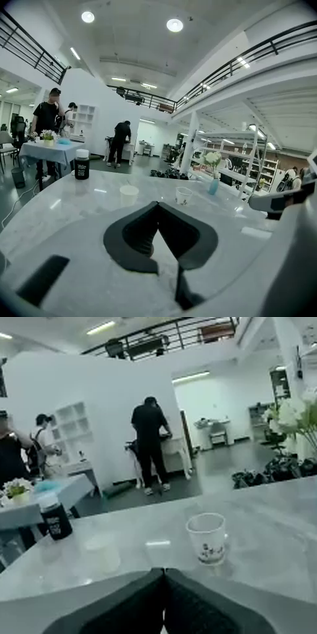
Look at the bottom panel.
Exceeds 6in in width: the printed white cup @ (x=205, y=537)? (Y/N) N
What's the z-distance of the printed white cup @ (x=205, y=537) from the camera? About 0.345m.
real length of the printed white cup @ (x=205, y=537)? It measures roughly 0.096m.
